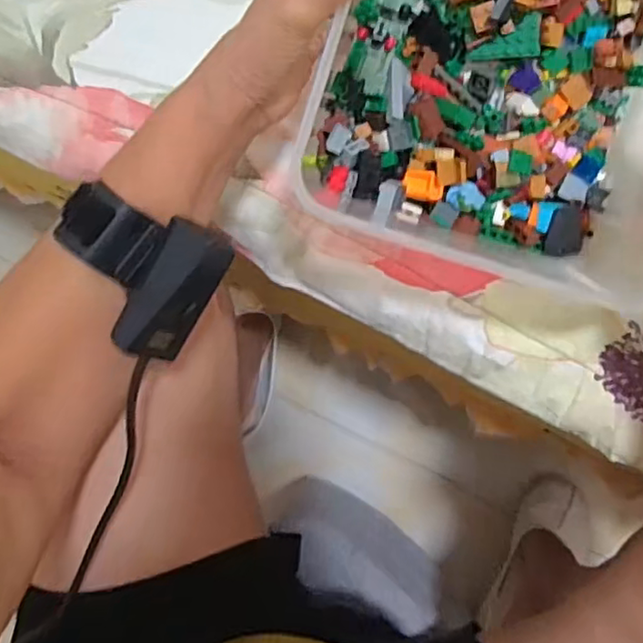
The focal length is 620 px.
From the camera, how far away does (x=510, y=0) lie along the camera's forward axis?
0.34 metres

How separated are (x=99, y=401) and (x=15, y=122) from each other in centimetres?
25.5

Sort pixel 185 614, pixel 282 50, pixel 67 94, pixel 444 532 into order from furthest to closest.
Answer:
pixel 444 532 > pixel 185 614 > pixel 67 94 > pixel 282 50

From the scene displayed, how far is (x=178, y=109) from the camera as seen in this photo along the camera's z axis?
30.5 centimetres

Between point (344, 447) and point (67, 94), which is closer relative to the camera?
point (67, 94)

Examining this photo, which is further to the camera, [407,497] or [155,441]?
[407,497]

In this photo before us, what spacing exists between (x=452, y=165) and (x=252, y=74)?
15.2cm

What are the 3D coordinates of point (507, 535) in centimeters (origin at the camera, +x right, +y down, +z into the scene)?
(24.5, 26.8, 84.2)

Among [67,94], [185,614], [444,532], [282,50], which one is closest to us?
[282,50]

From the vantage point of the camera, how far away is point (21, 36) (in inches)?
18.14

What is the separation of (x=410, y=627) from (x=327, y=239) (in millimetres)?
371

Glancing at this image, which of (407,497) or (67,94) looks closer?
(67,94)

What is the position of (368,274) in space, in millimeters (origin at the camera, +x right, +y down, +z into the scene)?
(34, -36, 431)

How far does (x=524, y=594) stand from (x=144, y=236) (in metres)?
0.66

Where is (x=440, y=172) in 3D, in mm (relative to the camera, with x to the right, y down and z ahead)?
(79, -98, 388)

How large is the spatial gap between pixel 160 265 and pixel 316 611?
1.334 feet

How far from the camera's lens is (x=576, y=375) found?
0.42m

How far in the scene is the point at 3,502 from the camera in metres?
0.30

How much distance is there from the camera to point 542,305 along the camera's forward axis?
1.367 ft

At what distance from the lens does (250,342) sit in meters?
0.79

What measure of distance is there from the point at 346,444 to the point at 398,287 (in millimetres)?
502

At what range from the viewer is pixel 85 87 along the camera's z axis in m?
0.45

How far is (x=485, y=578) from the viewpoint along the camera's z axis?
822 millimetres
